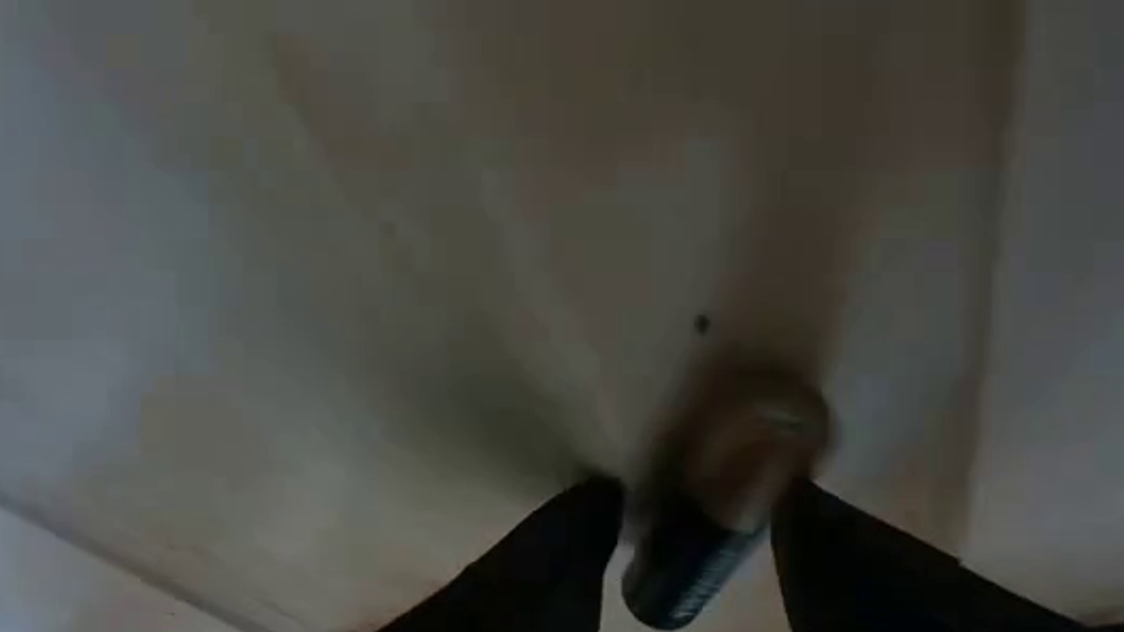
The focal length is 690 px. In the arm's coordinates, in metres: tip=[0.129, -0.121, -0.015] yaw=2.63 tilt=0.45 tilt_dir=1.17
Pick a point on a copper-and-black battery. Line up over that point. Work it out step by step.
Copper-and-black battery: pixel (752, 437)
Spot straight below the gripper: (685, 509)
Offset right in the image ≈ 0.007 m
Offset up in the image ≈ 0.024 m
Image right, in the arm's axes = (cos(yaw), sin(yaw)) = (cos(2.63), sin(2.63)) = (-0.872, 0.490)
Image up, in the arm's axes = (-sin(yaw), cos(yaw)) = (-0.490, -0.872)
Move = offset right × image right + offset up × image up = 0.007 × (-0.872, 0.490) + 0.024 × (-0.490, -0.872) = (-0.018, -0.017) m
Target = tip + move = (0.129, -0.121) + (-0.018, -0.017) = (0.111, -0.138) m
Distance to move = √((-0.018)² + (-0.017)²) = 0.025 m
Already lined up (within 0.02 m)? 0.025 ≥ 0.02, so no
